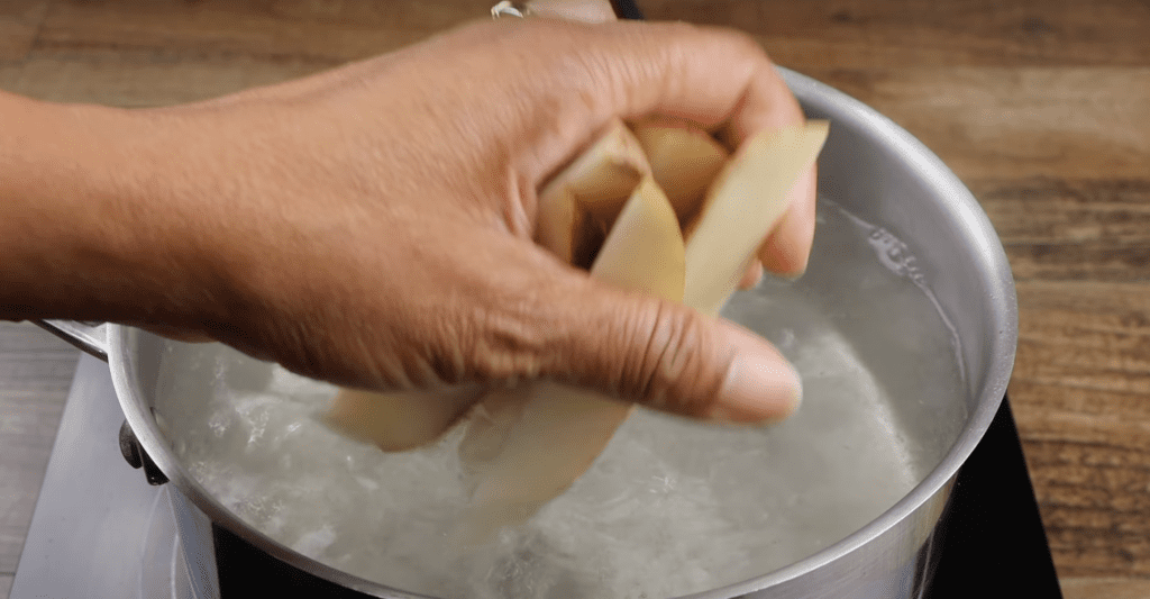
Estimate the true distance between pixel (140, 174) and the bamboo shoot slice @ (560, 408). approx 11.9 cm
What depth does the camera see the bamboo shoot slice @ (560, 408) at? Depth: 38.9 cm.
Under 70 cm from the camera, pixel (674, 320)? Yes
